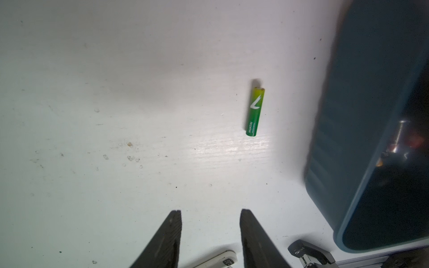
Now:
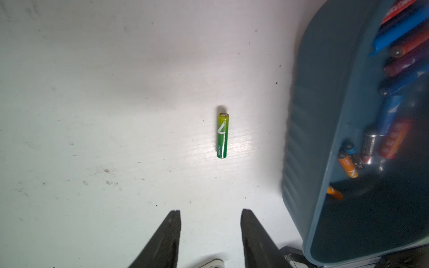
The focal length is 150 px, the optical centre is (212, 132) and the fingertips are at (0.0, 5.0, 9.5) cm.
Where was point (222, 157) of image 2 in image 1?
[252, 135]
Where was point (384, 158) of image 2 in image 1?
[408, 147]
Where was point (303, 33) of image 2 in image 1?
[348, 8]
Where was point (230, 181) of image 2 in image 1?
[254, 164]
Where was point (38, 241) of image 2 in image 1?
[47, 220]
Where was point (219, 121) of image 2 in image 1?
[254, 96]
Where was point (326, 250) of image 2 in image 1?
[354, 238]
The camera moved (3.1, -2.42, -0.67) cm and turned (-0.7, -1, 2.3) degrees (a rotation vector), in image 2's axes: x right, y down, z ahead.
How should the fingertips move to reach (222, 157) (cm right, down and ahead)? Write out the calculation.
In image 1: (252, 135)
Lens distortion: small
With the camera's turn undone = (252, 135) rotated by (0.7, 1, -2.3) degrees = (255, 132)
Parallax in x = 255 − 222 = 33 px
Pixels from centre = 255 − 212 = 43 px
Depth = (focal length × move right − pixels from centre × move ahead) ÷ parallax = (150 × 3.1 − 43 × (-0.67)) ÷ 33 = (465 − (-28.81)) ÷ 33 = 493.81 ÷ 33 = 15.0 cm
Right of the camera = (x − centre x) × depth ÷ focal length = (222 − 212) × 15.0 ÷ 150 = 1.0 cm
Down from the camera = (y − centre y) × depth ÷ focal length = (157 − 132) × 15.0 ÷ 150 = 2.5 cm
Offset = (right, down, depth) − fingertips = (1.0, 2.5, 15.0) − (0.0, 5.0, 9.5) = (1.0, -2.5, 5.5) cm
Is that point where the fingertips would close? no
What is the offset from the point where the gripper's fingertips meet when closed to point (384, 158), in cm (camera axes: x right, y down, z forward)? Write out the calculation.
In image 1: (408, 147)
Lens distortion: small
With the camera's turn undone = (408, 147) rotated by (0.7, 1, -2.3) degrees = (416, 137)
Parallax in x = 416 − 384 = 32 px
Pixels from centre = 416 − 212 = 204 px
Depth = (focal length × move right − pixels from centre × move ahead) ÷ parallax = (150 × 3.1 − 204 × (-0.67)) ÷ 32 = (465 − (-136.68)) ÷ 32 = 601.68 ÷ 32 = 18.8 cm
Right of the camera ≈ 21.5 cm
Down from the camera ≈ 3.0 cm
Offset = (right, down, depth) − fingertips = (21.5, 3.0, 18.8) − (0.0, 5.0, 9.5) = (21.5, -2.0, 9.3) cm
Is that point where the fingertips would close? no
